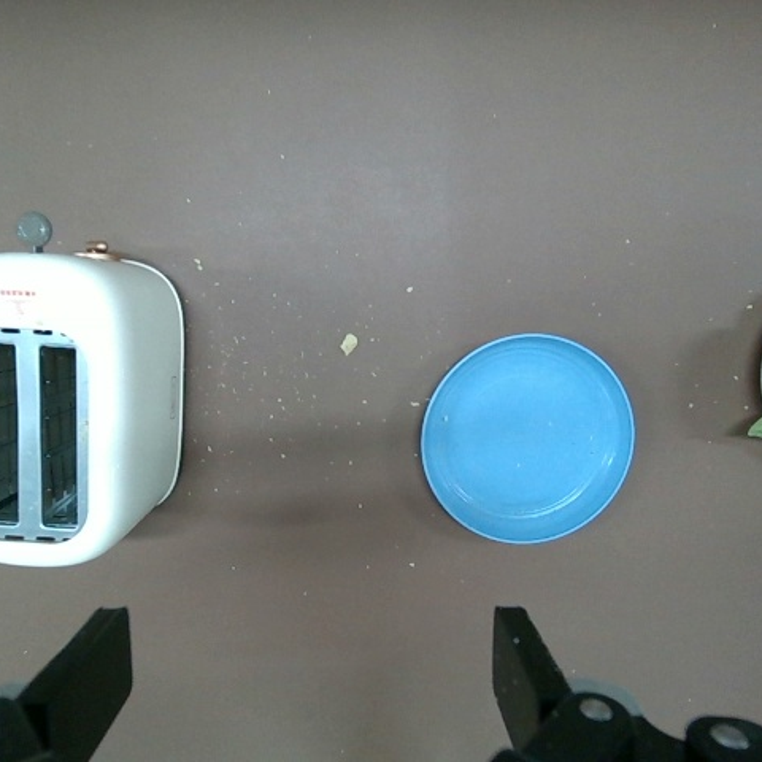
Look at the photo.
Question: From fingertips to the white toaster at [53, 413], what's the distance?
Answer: approx. 34 centimetres

